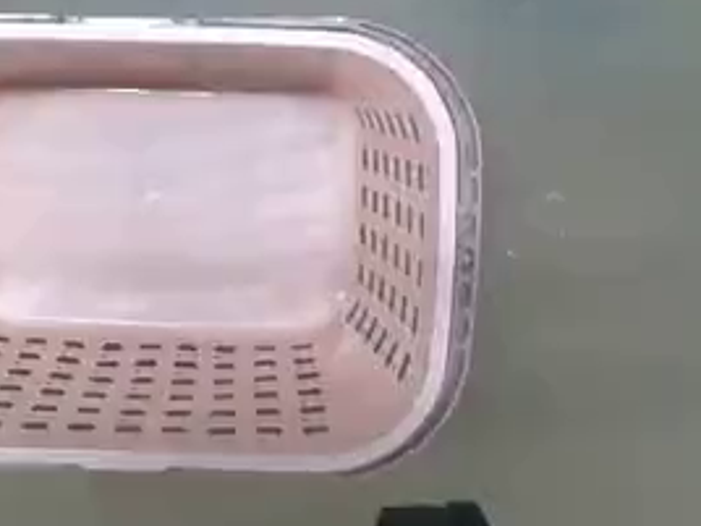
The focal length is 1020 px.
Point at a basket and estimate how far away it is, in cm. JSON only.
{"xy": [98, 244], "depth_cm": 60.2}
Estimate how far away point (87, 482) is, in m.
0.62
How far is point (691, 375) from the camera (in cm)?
61.1
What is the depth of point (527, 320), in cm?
60.9
